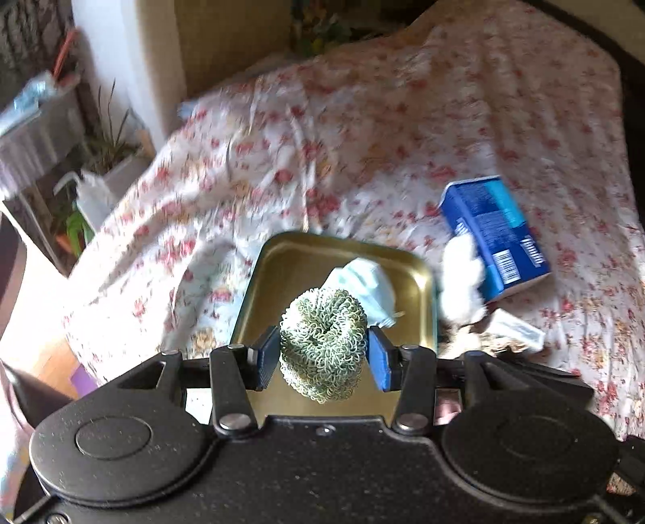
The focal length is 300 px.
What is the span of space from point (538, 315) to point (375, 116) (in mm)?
387

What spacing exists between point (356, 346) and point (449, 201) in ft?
1.016

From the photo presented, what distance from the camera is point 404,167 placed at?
1.479 feet

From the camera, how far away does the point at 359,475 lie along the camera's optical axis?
4.6 cm

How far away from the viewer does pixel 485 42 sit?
600mm

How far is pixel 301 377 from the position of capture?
0.134 metres

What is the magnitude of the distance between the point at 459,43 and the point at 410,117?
387 mm

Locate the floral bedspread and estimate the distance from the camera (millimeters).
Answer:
[403,121], 482 millimeters

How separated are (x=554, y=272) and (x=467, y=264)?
0.622ft

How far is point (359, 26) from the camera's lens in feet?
2.593

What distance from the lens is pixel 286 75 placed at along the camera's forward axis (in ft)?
1.462

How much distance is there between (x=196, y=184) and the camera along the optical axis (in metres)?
0.390

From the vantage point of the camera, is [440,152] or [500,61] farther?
[500,61]

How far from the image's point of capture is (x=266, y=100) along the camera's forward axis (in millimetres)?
395

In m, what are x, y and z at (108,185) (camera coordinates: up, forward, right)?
(0.152, 0.466, -0.430)

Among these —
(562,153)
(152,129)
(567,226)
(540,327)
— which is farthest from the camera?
(562,153)

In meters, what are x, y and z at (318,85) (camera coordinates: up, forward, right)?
(0.301, 0.448, -0.012)

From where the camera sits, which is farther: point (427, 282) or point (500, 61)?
point (500, 61)
